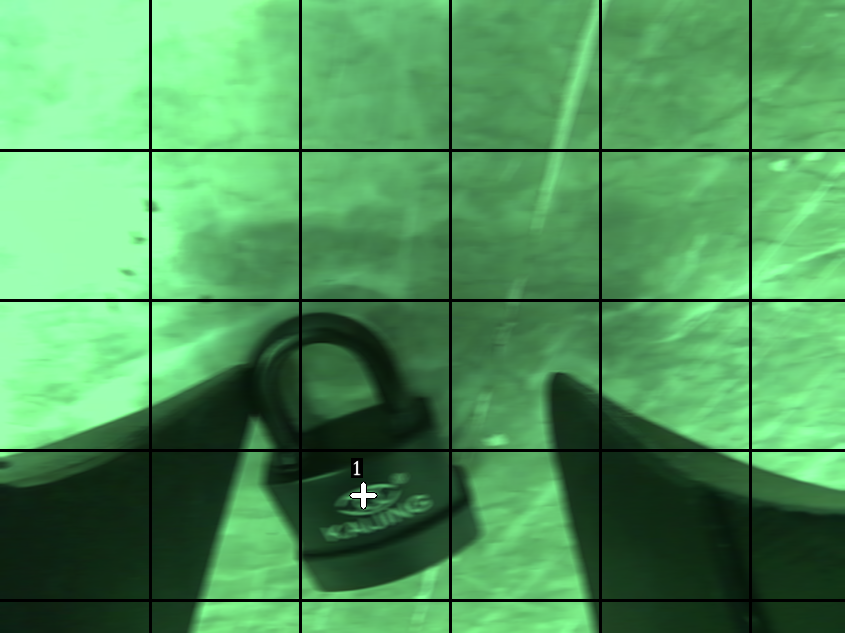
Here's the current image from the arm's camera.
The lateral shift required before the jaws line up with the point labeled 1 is 1.0 cm left.
